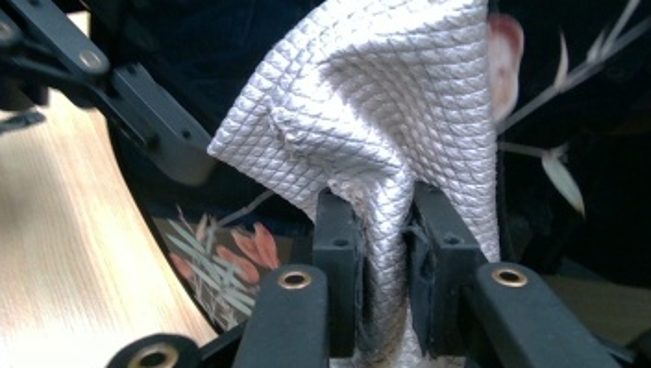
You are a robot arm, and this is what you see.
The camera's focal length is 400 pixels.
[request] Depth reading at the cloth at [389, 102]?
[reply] 8.2 cm
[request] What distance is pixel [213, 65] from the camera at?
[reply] 12.9 cm
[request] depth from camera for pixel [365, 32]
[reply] 7.4 cm
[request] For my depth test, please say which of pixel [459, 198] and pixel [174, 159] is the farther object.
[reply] Pixel [174, 159]
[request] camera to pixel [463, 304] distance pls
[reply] 7.2 cm
